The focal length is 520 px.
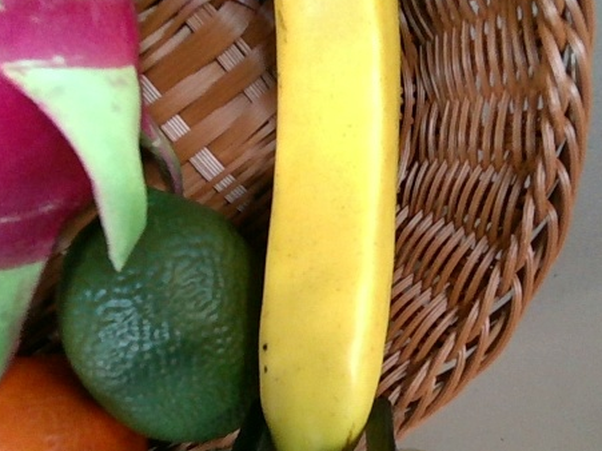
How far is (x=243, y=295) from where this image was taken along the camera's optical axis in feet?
0.501

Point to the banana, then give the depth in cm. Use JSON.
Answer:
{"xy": [325, 183], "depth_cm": 13.5}

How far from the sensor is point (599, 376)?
235mm

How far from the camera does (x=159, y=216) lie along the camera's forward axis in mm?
150

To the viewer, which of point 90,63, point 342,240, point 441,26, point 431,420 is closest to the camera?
point 90,63

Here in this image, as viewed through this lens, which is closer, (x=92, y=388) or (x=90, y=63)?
(x=90, y=63)

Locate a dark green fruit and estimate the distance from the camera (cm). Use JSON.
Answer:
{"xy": [164, 331], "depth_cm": 14.3}

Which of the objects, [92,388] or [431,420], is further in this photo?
[431,420]

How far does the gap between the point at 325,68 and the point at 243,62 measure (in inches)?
2.25

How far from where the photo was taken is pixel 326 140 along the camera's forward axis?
13.5 cm

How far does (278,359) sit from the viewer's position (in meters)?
0.136

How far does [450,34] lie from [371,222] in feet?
0.246

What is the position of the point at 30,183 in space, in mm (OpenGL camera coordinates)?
(-59, 9, -120)

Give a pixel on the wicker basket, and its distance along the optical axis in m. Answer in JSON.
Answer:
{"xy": [485, 183], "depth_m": 0.160}

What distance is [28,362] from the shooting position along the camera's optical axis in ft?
0.526

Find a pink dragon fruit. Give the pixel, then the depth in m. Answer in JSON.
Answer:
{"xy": [4, 91], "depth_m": 0.103}

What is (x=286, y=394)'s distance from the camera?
134mm

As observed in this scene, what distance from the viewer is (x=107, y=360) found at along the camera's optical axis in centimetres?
14.4

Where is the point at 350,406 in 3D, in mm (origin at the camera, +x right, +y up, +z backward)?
(13, -47, -132)

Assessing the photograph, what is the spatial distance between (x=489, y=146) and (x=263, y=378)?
0.322ft

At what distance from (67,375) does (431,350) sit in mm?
113
